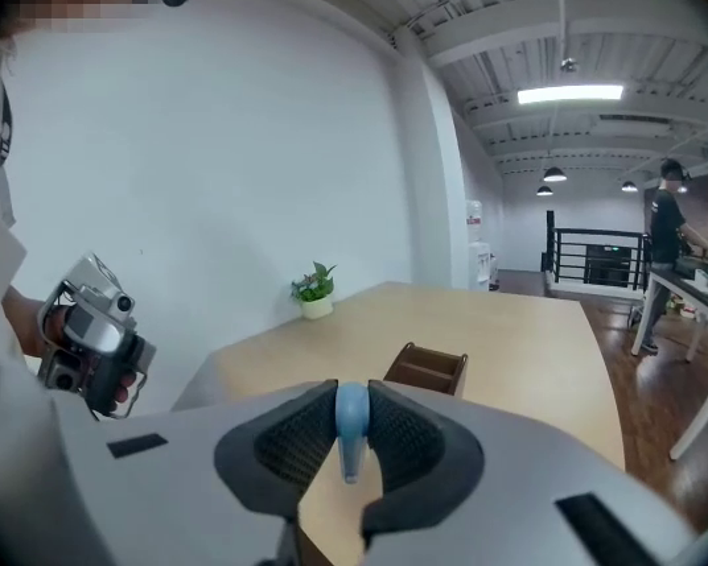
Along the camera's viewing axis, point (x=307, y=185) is 83.9 cm out.
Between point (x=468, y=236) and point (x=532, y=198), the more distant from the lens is point (x=532, y=198).
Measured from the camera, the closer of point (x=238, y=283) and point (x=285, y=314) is point (x=238, y=283).
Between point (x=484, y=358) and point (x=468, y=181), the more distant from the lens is point (x=468, y=181).
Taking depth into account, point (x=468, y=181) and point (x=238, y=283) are 323.7 cm apart.
